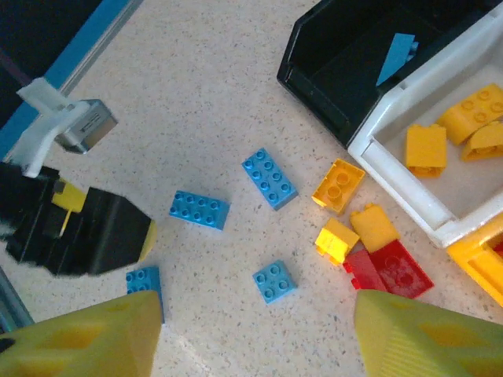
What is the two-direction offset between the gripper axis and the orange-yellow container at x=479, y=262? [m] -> right by 0.171 m; down by 0.079 m
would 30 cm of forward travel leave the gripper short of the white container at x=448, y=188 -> no
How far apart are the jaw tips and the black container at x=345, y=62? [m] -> about 0.340 m
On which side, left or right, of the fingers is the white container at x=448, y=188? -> right
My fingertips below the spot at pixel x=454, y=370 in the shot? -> no
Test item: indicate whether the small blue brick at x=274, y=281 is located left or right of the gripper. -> right
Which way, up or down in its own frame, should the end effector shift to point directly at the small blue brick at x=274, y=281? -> down
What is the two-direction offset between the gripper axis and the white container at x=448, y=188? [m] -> right by 0.182 m; down by 0.053 m
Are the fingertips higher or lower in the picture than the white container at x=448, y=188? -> lower
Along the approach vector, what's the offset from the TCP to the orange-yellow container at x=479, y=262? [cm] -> about 11.7 cm
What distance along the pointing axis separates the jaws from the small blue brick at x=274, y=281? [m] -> about 0.160 m
